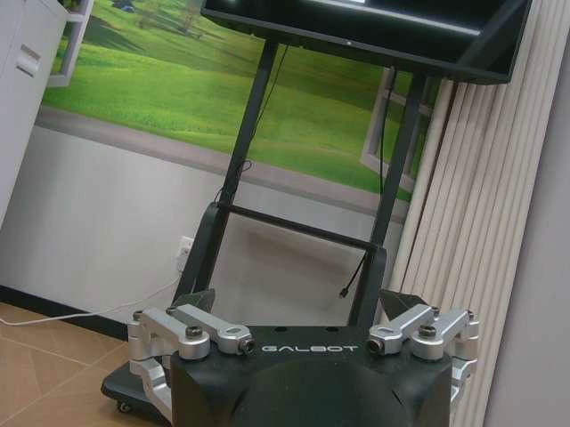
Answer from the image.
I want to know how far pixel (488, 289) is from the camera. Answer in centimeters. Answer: 109.4
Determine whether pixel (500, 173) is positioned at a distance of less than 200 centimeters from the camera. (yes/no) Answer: Yes
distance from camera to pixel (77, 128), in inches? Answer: 53.1
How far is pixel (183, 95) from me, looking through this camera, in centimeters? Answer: 133.1
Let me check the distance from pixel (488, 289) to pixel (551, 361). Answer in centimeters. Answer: 24.4
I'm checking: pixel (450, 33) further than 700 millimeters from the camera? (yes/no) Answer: Yes
